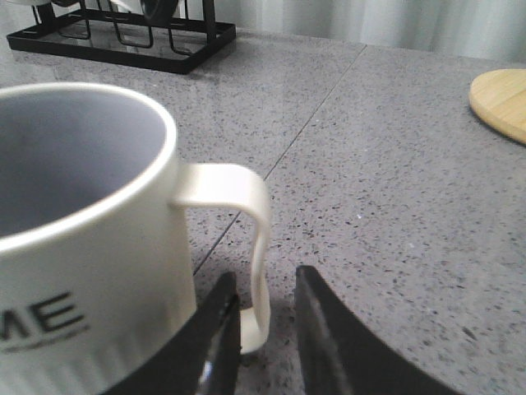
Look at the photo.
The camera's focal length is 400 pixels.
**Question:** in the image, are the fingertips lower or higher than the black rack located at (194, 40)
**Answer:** lower

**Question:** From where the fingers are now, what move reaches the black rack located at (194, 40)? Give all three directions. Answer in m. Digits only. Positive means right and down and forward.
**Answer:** [-0.082, -0.065, 0.398]

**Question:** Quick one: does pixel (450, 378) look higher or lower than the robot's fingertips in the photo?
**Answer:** lower

